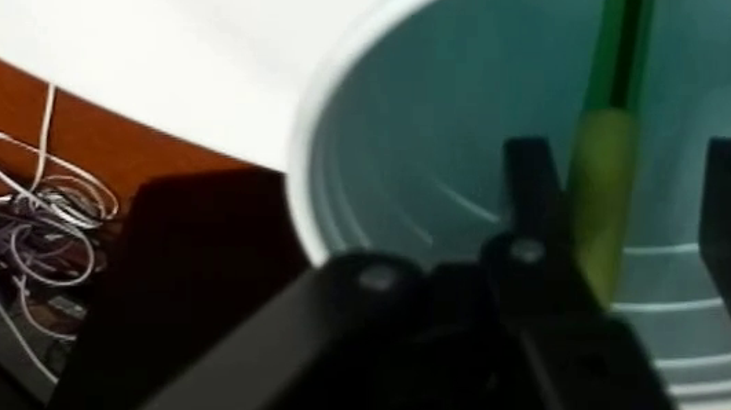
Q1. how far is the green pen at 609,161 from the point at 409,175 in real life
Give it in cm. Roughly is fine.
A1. 3 cm

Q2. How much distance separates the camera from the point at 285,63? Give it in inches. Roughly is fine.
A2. 11 in

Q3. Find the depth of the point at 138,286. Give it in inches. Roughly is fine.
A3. 53 in

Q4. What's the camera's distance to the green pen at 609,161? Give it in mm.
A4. 158 mm

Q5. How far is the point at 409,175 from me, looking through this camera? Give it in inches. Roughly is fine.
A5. 6 in

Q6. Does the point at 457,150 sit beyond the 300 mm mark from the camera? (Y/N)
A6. N

